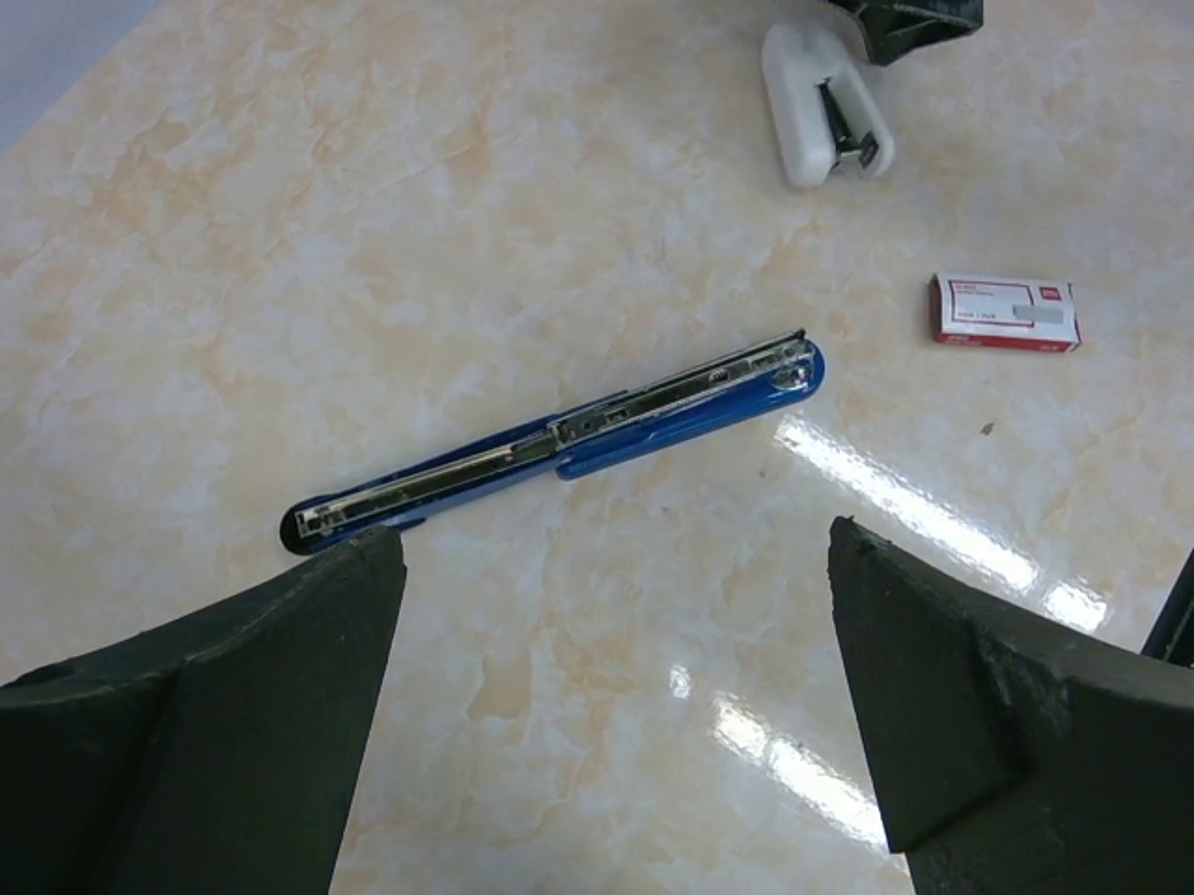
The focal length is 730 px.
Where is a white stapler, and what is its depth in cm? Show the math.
Location: (827, 112)
Opposite edges: (774, 112), (868, 91)
Size in the image = √((868 - 774)² + (112 - 91)²) = 96 px
Real size ≈ 5.3 cm
Distance from the camera = focal length · real size / size in the image = 730 · 5.3 / 96 = 40.3 cm
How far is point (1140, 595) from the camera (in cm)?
35.4
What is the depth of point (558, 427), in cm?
36.5
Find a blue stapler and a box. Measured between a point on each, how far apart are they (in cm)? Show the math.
Blue stapler: pixel (765, 377), depth ≈ 37.2 cm
Box: pixel (997, 312), depth ≈ 38.0 cm
Gap in the image plane ≈ 12.9 cm
Depth gap = 38.0 - 37.2 = 0.8 cm
Distance = √(gap in the image plane² + depth gap²) = √(12.9² + 0.8²) = 12.9 cm
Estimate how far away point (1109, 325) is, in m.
0.393
